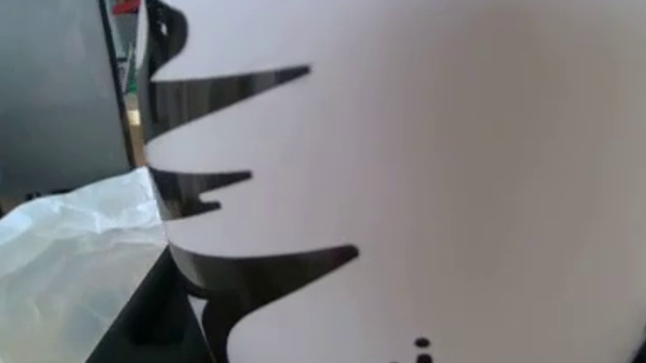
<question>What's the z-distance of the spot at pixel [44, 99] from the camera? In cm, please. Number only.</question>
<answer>68.0</answer>
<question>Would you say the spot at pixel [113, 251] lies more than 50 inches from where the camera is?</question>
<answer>No</answer>
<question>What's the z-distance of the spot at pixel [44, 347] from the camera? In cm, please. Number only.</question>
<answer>45.1</answer>
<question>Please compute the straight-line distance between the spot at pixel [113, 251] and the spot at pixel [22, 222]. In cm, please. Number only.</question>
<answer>7.4</answer>
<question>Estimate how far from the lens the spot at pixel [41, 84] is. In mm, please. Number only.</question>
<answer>678</answer>
